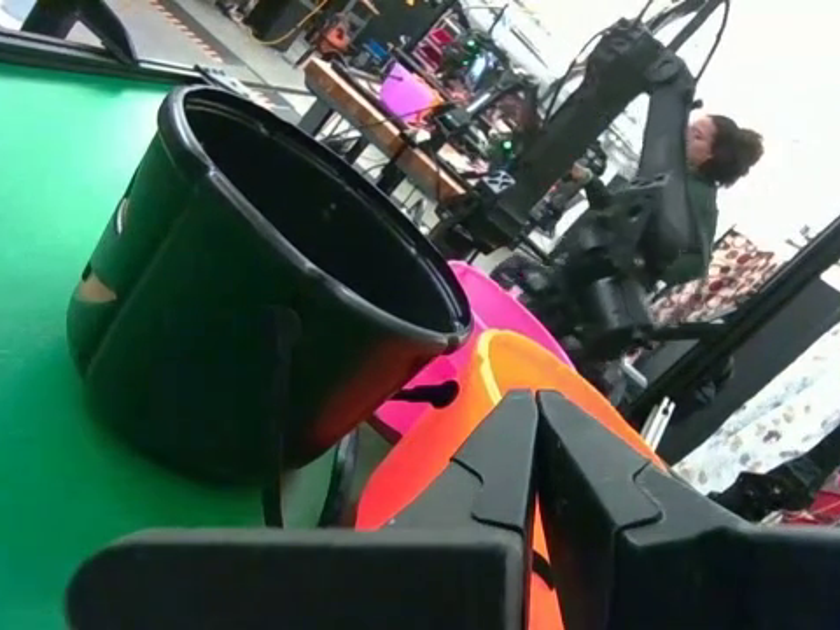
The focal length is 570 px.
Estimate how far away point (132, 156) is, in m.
0.463
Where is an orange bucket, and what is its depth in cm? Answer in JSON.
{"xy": [510, 366], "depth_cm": 35.0}
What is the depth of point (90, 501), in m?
0.236
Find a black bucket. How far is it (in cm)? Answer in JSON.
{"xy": [268, 305], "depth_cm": 21.8}
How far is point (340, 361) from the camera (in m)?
0.239
